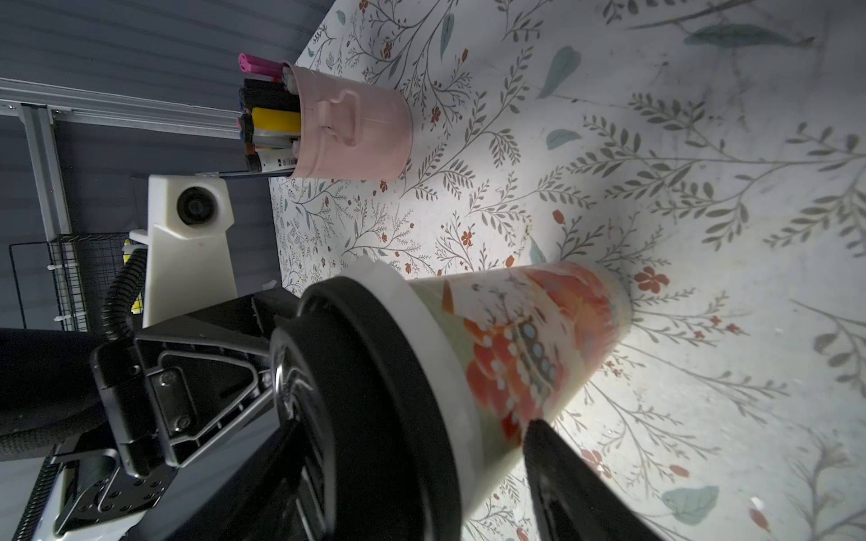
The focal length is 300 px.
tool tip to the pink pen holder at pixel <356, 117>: 261 mm
